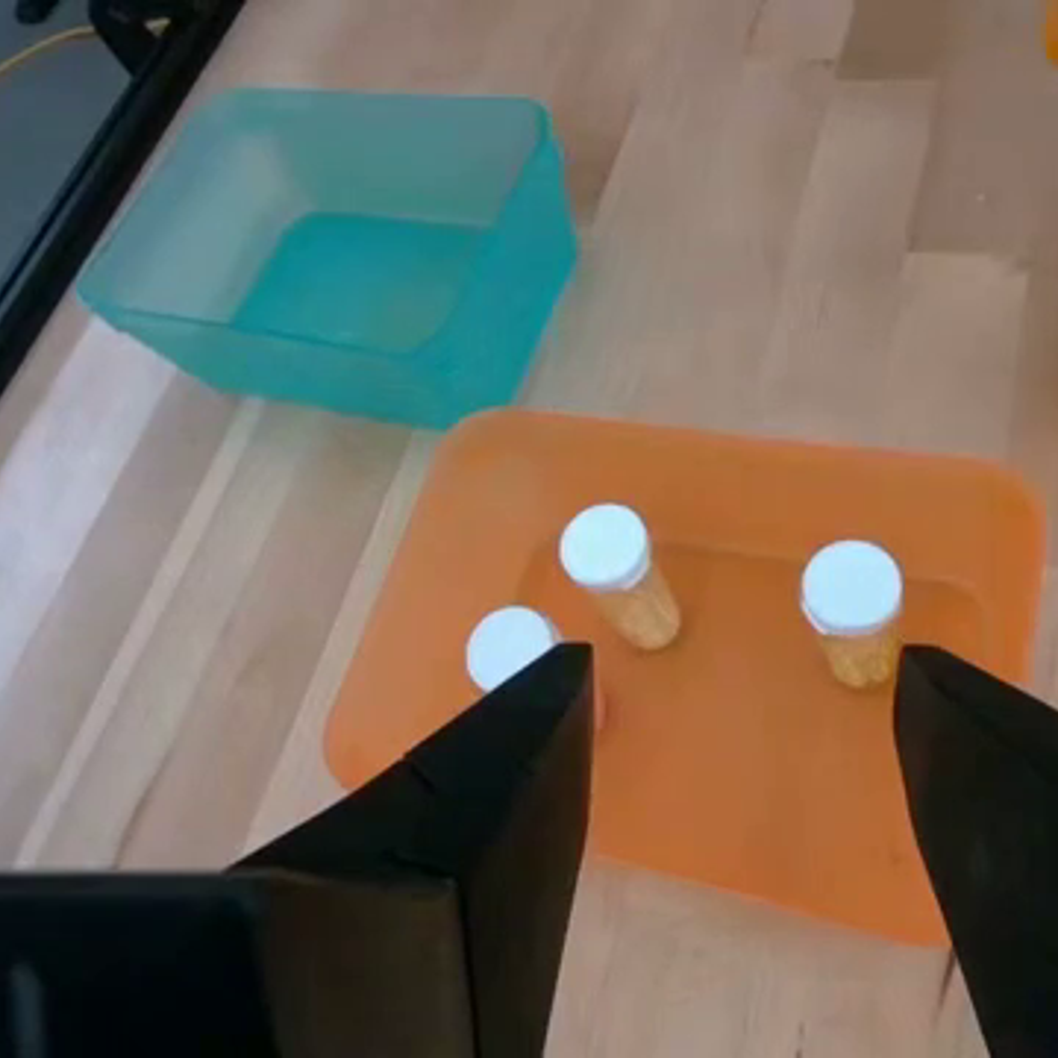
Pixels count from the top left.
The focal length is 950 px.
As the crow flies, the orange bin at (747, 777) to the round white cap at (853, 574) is 87mm.
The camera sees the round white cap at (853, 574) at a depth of 259mm.
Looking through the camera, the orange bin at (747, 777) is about 308mm away.
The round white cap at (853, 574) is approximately 26mm in width.
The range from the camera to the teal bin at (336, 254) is 467mm.
